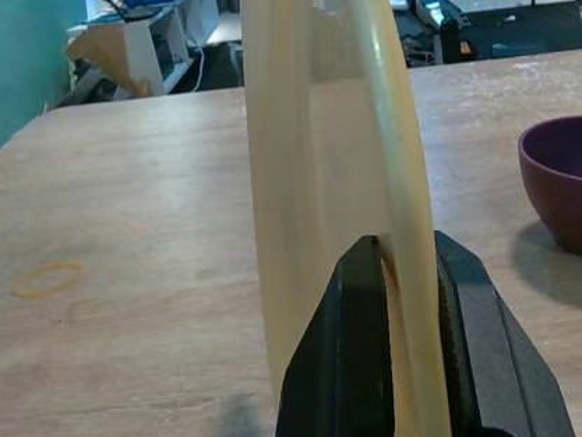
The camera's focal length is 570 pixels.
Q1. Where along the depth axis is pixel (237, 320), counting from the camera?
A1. Roughly 32.9 cm.

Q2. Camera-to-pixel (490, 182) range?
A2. I'd estimate 41.9 cm.

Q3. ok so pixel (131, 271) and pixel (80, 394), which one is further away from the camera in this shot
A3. Pixel (131, 271), by depth.

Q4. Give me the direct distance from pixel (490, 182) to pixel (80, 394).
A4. Roughly 30.6 cm.

